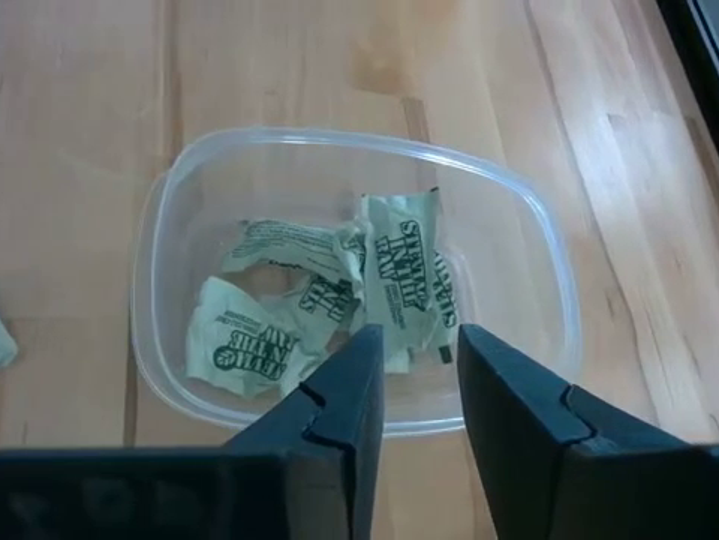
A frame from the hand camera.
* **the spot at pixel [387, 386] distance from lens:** 18.8 centimetres
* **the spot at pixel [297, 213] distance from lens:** 20.3 centimetres
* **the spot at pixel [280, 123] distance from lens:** 21.7 centimetres
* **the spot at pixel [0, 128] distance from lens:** 17.8 centimetres
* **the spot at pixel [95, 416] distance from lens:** 15.7 centimetres
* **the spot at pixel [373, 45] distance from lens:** 25.2 centimetres
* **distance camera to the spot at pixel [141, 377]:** 16.4 centimetres
